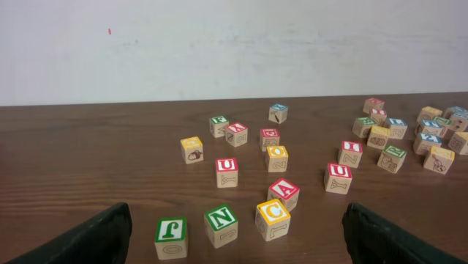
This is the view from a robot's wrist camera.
- How much should the hand move in the plane perpendicular to the gripper's axis to point right at the block at 171,239?
Options: 64 millimetres left, 130 millimetres up | 64 millimetres right, 130 millimetres down | 64 millimetres left, 130 millimetres down | 64 millimetres right, 130 millimetres up
- 64 millimetres left, 130 millimetres down
- How far apart sideways are the gripper tips and the yellow-faced cube at 191,144, and in what direction?
Options: 72 millimetres right | 72 millimetres left
- 72 millimetres left
- What's the remaining forward stroke to the block at 171,239?
Options: 97 millimetres | 191 millimetres
- 97 millimetres
- how much further does the gripper need to advance to be level with the yellow-faced cube at 191,144
Options: 154 millimetres | 89 millimetres | 268 millimetres
- 268 millimetres
